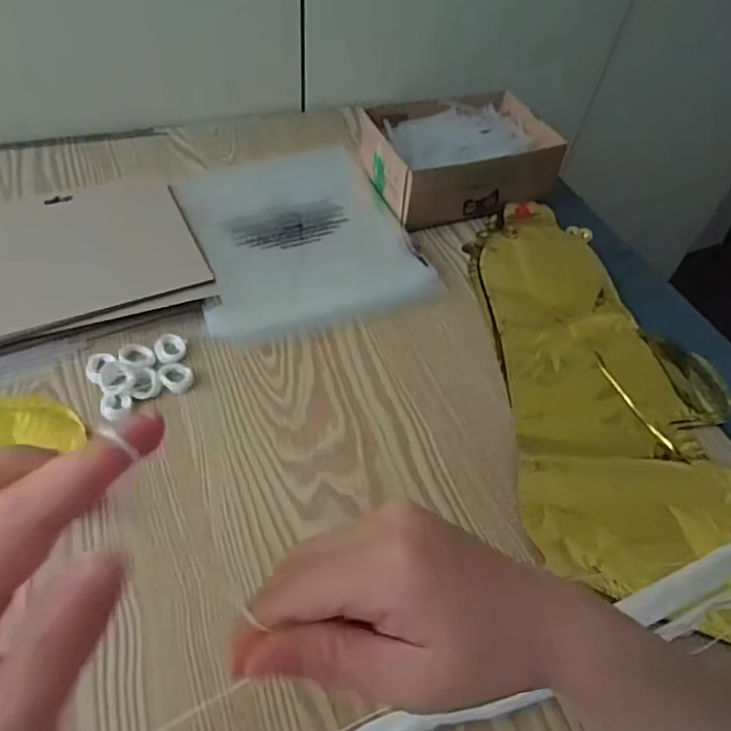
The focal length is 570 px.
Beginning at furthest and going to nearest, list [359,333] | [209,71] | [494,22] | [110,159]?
1. [494,22]
2. [209,71]
3. [110,159]
4. [359,333]

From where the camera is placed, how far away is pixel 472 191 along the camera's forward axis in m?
0.581

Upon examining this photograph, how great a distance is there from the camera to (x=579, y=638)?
0.201m

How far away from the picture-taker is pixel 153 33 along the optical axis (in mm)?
675

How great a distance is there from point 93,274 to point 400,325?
27.5 centimetres

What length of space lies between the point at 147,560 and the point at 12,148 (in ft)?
1.653

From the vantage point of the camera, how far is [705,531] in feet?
1.347

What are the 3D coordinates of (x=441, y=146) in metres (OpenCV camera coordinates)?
(0.081, -0.231, 0.606)

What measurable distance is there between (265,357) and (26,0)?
0.481 metres

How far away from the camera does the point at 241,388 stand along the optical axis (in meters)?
0.455

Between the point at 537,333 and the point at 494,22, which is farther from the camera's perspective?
the point at 494,22

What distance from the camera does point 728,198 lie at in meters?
1.296

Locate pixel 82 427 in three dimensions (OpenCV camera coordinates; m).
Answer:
(-0.204, 0.045, 0.414)

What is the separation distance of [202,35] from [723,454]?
71.7 cm

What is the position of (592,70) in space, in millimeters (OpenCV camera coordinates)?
(347, -450, 876)

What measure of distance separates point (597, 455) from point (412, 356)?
16.6 centimetres

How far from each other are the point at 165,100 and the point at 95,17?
0.347 feet

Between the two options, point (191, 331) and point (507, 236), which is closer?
point (191, 331)

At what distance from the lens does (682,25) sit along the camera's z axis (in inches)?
31.63

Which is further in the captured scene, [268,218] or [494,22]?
[494,22]

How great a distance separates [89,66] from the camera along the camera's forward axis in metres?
0.659

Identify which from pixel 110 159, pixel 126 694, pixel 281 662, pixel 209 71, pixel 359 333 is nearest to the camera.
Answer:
pixel 281 662

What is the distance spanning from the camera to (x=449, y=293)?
537mm
